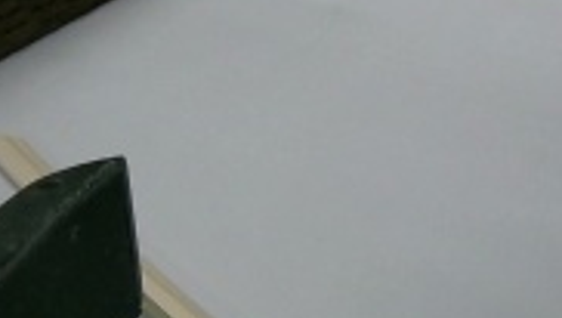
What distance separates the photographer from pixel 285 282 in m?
0.28

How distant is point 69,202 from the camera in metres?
0.08

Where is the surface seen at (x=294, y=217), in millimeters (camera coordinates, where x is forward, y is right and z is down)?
(311, 7, 27)

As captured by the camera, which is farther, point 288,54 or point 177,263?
point 288,54

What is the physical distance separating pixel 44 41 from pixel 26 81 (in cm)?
5.4

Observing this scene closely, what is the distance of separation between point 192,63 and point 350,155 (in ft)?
0.50

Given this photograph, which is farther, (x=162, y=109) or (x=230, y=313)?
(x=162, y=109)

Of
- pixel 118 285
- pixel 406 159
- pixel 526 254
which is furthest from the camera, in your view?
pixel 406 159

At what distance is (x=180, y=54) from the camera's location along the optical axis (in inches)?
17.91

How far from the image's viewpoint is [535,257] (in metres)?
0.26

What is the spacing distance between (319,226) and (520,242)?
88 mm

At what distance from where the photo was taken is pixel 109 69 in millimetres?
460

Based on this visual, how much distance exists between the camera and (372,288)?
26.8 centimetres

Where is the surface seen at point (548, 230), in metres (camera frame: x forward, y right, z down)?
(0.266, 0.111, 0.030)

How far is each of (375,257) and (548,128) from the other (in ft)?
0.37

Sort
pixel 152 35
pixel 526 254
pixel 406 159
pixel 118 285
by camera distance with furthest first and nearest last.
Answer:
1. pixel 152 35
2. pixel 406 159
3. pixel 526 254
4. pixel 118 285

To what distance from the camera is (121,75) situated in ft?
1.48

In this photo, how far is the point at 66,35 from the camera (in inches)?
20.20

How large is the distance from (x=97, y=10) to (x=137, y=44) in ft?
0.27

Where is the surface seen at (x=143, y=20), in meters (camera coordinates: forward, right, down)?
(0.508, -0.098, -0.102)

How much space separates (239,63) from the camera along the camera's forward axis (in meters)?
0.43

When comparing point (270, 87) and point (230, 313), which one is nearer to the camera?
point (230, 313)

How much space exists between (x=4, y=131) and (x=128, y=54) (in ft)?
0.30
